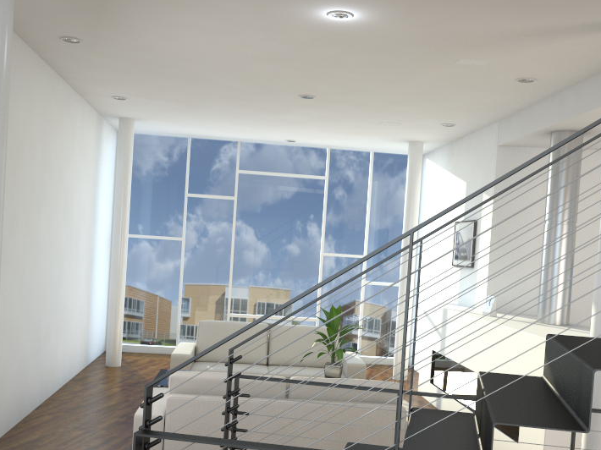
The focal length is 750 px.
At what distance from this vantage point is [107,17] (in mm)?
4012

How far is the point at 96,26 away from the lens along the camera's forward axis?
165 inches

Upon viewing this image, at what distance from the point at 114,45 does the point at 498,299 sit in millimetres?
3558

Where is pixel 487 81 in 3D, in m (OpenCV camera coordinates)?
(1.20, -0.91, 4.86)

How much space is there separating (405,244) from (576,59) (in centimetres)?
353

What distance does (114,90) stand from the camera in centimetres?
596

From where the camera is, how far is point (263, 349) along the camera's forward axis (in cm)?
657

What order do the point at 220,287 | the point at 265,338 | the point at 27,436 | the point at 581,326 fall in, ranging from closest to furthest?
the point at 27,436
the point at 581,326
the point at 265,338
the point at 220,287

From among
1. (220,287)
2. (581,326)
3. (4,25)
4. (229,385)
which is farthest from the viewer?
(220,287)

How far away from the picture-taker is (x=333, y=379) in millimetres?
4027

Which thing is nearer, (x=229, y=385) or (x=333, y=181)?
(x=229, y=385)

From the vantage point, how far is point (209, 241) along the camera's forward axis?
27.5ft

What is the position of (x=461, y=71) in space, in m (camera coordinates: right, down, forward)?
(0.98, -0.93, 4.64)

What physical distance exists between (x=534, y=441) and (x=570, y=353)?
2.17 m

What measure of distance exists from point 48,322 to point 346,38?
10.2ft

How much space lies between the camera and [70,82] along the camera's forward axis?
5.77 metres

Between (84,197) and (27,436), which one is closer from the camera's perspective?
(27,436)

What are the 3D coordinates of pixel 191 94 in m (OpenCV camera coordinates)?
(-0.84, -1.01, 5.92)

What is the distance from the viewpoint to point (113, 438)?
15.2ft

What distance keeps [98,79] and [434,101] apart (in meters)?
2.46

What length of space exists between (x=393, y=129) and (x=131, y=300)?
3.48 metres

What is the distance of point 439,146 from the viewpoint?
25.6 ft
